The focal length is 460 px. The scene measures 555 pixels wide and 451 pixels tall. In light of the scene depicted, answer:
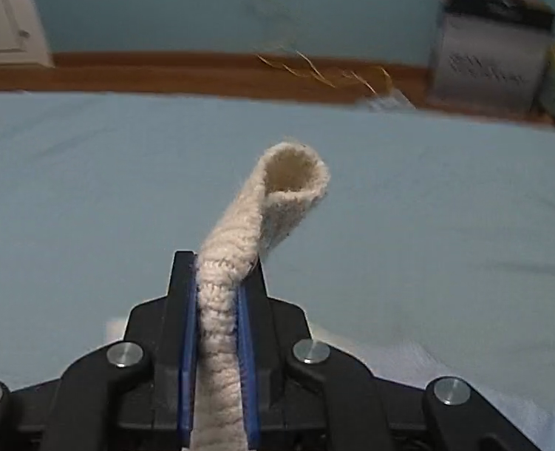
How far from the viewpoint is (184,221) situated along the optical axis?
82.4cm

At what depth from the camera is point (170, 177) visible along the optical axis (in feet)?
2.941

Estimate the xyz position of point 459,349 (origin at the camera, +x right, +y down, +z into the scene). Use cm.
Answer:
(28.2, 19.6, 64.6)

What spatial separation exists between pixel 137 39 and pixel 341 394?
2.075m

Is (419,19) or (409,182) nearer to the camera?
(409,182)

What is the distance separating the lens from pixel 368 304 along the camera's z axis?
70.9cm

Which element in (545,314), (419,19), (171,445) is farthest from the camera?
(419,19)

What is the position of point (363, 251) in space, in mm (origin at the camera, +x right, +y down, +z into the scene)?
(147, 47, 773)

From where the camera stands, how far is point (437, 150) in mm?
924

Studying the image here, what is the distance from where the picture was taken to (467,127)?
3.169ft

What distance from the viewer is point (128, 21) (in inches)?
70.22

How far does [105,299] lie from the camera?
71.9cm

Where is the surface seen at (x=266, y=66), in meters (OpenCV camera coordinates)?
(-0.039, -0.678, 1.873)

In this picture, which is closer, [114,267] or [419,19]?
[114,267]

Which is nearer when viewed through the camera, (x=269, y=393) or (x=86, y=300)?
(x=269, y=393)

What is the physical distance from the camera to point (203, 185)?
881 mm

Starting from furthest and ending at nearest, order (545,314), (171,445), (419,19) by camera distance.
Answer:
1. (419,19)
2. (545,314)
3. (171,445)

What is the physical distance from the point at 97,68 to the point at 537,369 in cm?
211.8

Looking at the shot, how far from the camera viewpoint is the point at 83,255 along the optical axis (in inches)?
30.44

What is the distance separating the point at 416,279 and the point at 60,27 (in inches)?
77.05

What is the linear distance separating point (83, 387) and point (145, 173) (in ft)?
2.886

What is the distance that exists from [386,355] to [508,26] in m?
1.425

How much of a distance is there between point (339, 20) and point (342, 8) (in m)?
0.053
